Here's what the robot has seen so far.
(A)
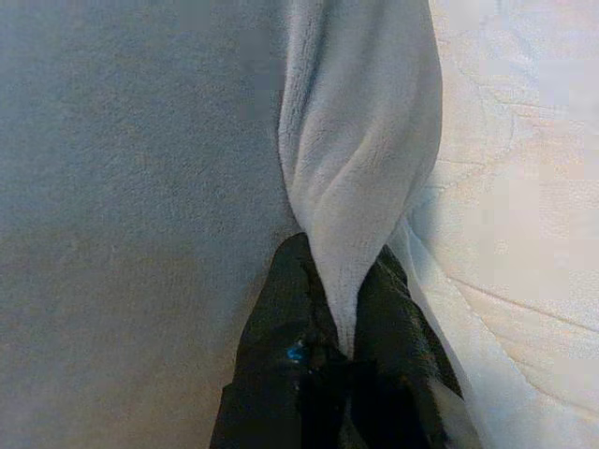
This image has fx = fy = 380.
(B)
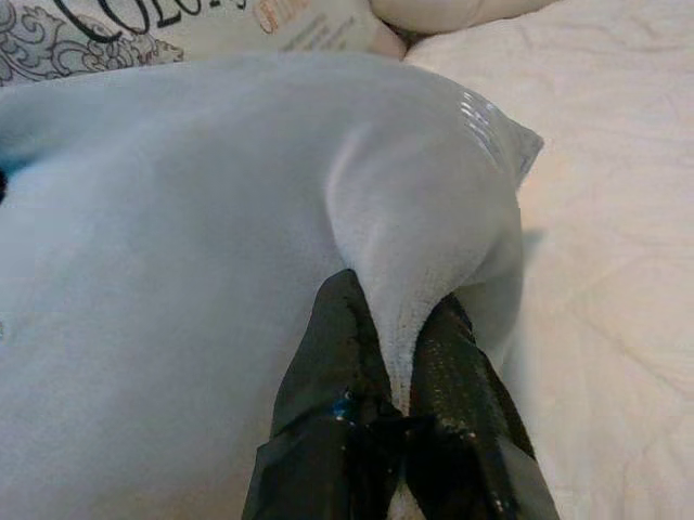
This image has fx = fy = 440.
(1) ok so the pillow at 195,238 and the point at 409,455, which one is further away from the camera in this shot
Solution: The pillow at 195,238 is farther.
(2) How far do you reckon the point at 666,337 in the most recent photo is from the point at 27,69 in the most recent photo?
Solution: Best guess: 0.48 meters.
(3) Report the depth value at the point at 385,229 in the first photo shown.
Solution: Depth: 0.08 meters.
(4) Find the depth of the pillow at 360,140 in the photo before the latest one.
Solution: The camera is 0.09 meters from the pillow at 360,140 in the photo before the latest one.
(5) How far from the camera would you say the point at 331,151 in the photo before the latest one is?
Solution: Roughly 0.09 meters.
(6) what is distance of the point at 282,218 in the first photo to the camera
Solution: 0.09 meters.
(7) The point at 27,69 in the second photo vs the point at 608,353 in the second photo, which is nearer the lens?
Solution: Pretty sure it's the point at 608,353 in the second photo.
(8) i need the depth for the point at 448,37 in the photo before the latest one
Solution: Somewhere near 0.24 meters.
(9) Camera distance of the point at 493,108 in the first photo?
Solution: The depth is 0.20 meters.
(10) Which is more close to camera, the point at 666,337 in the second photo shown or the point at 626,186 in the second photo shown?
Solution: The point at 666,337 in the second photo shown is closer to the camera.
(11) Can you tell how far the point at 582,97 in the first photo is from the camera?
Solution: It's 0.19 meters away.
